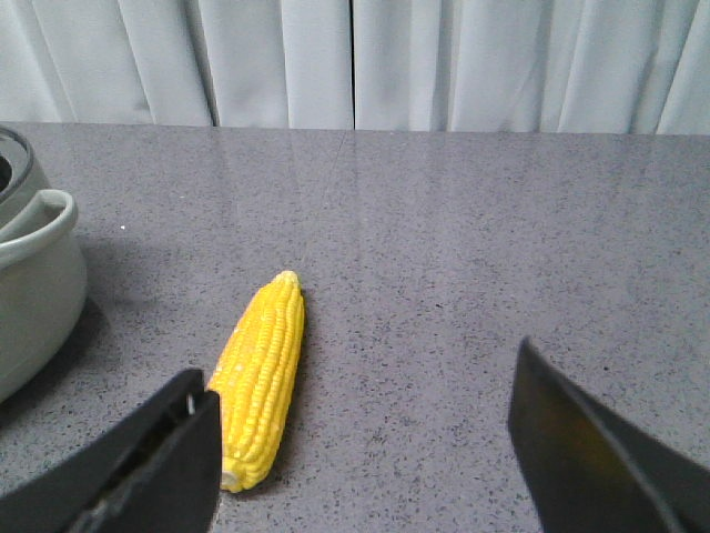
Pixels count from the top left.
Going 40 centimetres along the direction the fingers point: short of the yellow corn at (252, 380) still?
No.

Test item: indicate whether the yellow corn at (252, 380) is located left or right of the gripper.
left

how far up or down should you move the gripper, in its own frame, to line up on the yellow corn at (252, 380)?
Down by 11.1 centimetres.

